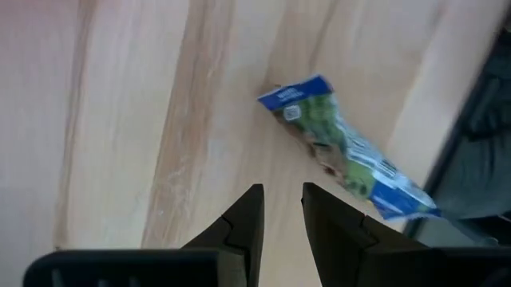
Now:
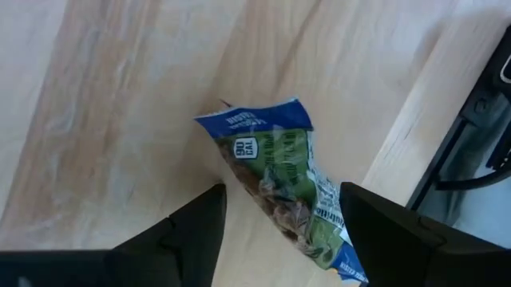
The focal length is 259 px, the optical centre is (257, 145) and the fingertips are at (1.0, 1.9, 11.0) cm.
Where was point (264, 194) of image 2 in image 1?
[308, 142]
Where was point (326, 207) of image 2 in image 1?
[359, 155]
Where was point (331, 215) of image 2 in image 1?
[364, 160]
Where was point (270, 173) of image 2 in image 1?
[310, 126]
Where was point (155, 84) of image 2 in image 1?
[231, 81]
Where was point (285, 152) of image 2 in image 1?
[318, 111]
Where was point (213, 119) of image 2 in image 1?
[269, 97]
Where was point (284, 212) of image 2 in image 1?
[323, 155]
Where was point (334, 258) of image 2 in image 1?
[370, 193]
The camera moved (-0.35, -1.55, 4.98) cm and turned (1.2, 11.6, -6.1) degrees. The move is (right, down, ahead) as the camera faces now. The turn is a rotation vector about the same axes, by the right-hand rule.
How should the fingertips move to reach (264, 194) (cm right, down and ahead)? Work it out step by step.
Same point in image 1: (308, 142)
Lens distortion: small
Corrected for the turn = (308, 142) rotated by (-1.2, -11.6, 6.1) degrees = (255, 150)
Disparity in y = 150 - 194 = -44 px
Pixels from centre = 150 - 145 = 5 px
Depth = (focal length * move down - pixels from centre * move ahead) / disparity = (259 * (-1.55) - 5 * 4.98) / (-44) = (-401.45 - 24.9) / (-44) = -426.35 / (-44) = 9.7 cm
Right of the camera = (x - centre x) * depth / focal length = (264 - 257) * 9.7 / 259 = 0.3 cm
Down from the camera = (y - centre y) * depth / focal length = (194 - 145) * 9.7 / 259 = 1.8 cm
Offset = (right, down, depth) - fingertips = (0.3, 1.8, 9.7) - (1.0, 1.9, 11.0) = (-0.7, -0.1, -1.3) cm
Between the fingers? yes
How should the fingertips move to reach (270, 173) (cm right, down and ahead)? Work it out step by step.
Same point in image 1: (310, 126)
Lens distortion: small
Corrected for the turn = (310, 126) rotated by (-1.2, -11.6, 6.1) degrees = (258, 135)
Disparity in y = 135 - 173 = -38 px
Pixels from centre = 135 - 145 = -10 px
Depth = (focal length * move down - pixels from centre * move ahead) / disparity = (259 * (-1.55) - (-10) * 4.98) / (-38) = (-401.45 - (-49.8)) / (-38) = -351.65 / (-38) = 9.3 cm
Right of the camera = (x - centre x) * depth / focal length = (270 - 257) * 9.3 / 259 = 0.5 cm
Down from the camera = (y - centre y) * depth / focal length = (173 - 145) * 9.3 / 259 = 1.0 cm
Offset = (right, down, depth) - fingertips = (0.5, 1.0, 9.3) - (1.0, 1.9, 11.0) = (-0.5, -0.9, -1.7) cm
Between the fingers? maybe
